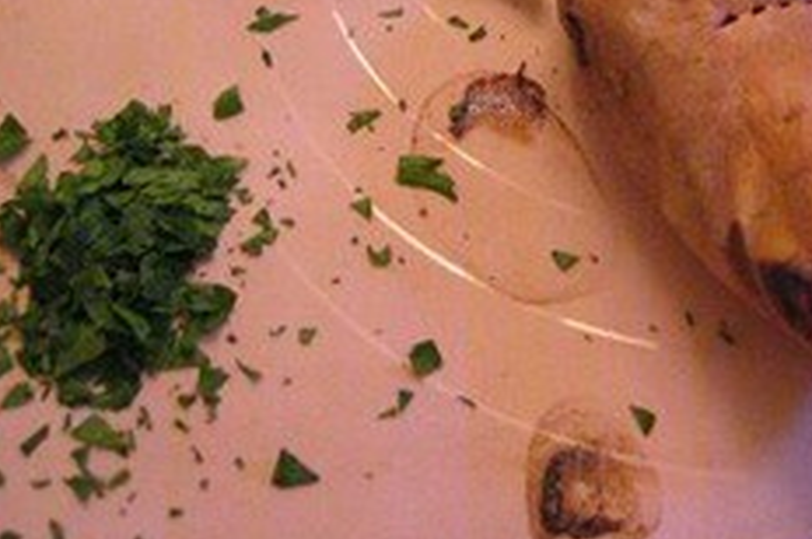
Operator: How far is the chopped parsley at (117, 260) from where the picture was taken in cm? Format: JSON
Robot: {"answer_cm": 46.1}
